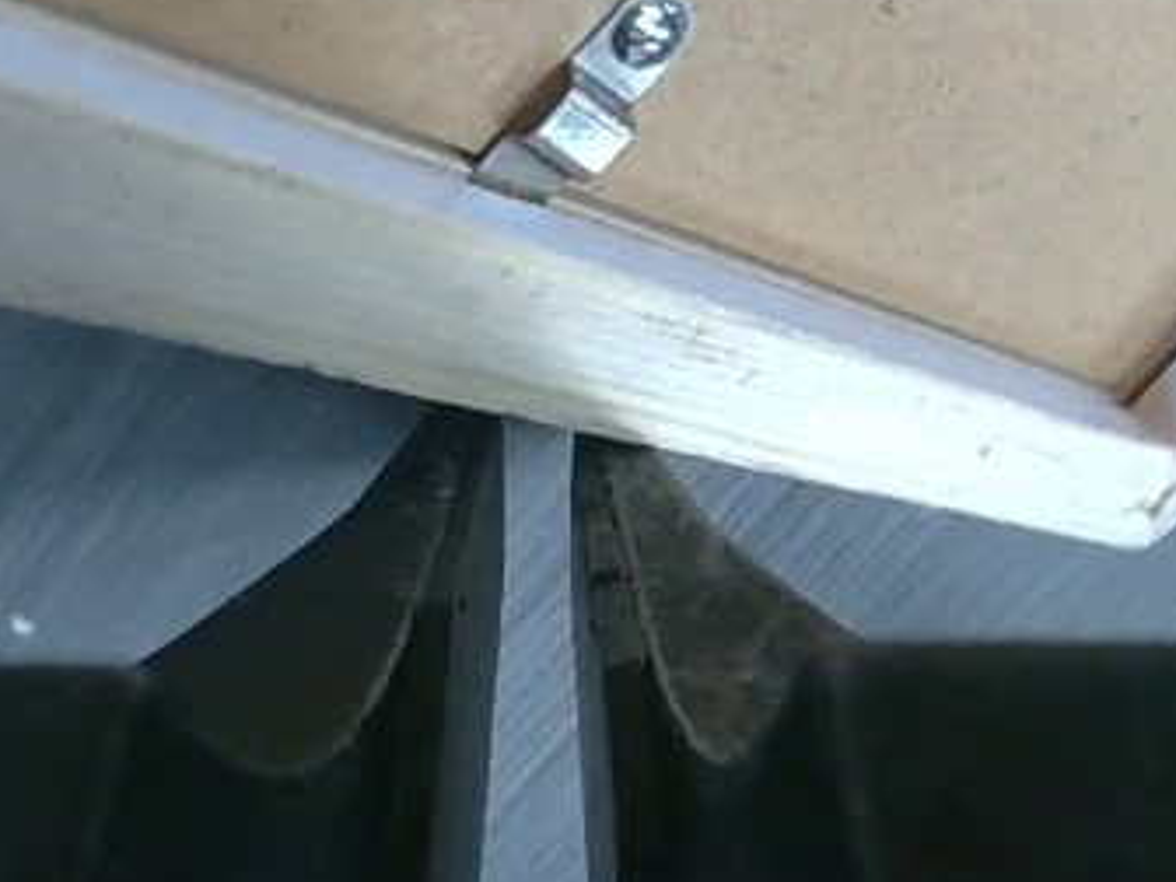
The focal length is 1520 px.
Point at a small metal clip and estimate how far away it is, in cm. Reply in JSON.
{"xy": [551, 155], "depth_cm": 13.0}
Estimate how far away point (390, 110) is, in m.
0.123
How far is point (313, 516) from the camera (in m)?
0.150
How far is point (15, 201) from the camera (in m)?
0.106
